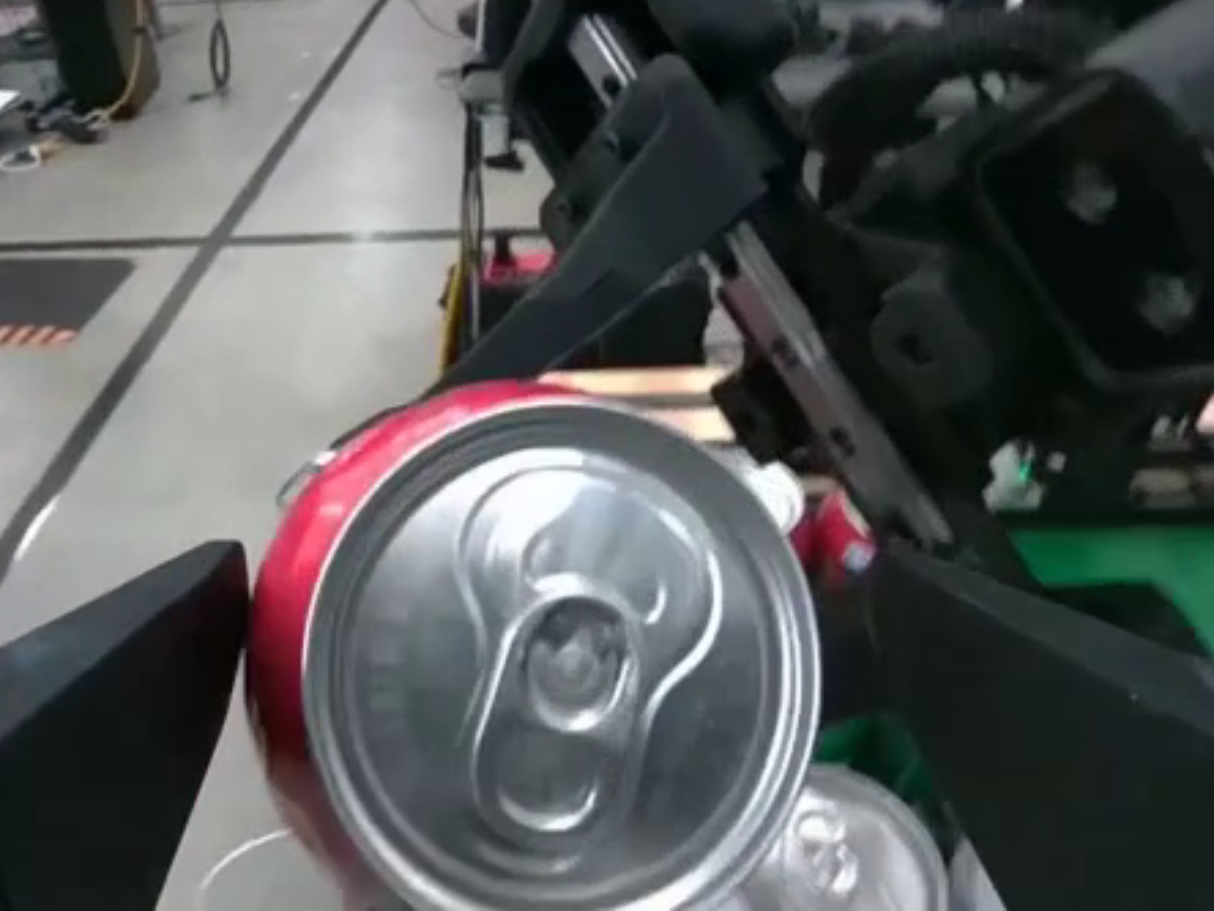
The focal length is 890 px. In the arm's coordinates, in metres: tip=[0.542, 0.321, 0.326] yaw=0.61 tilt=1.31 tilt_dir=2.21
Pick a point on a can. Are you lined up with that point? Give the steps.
Can: at (537, 638)
Going straight down, the gripper lands at: (562, 580)
Offset right in the image ≈ -0.003 m
Offset up in the image ≈ -0.019 m
Image right, in the arm's axes = (cos(yaw), sin(yaw)) = (cos(0.61), sin(0.61)) = (0.820, 0.573)
Image up, in the arm's axes = (-sin(yaw), cos(yaw)) = (-0.573, 0.820)
Move = offset right * image right + offset up * image up = -0.003 * (0.820, 0.573) + (-0.019) * (-0.573, 0.820) = (0.008, -0.017) m
Target = tip + move = (0.542, 0.321) + (0.008, -0.017) = (0.550, 0.304) m
Distance to move = sqrt(0.008^2 + (-0.017)^2) = 0.019 m
Lined up (within 0.02 m)? 0.019 < 0.02, so yes
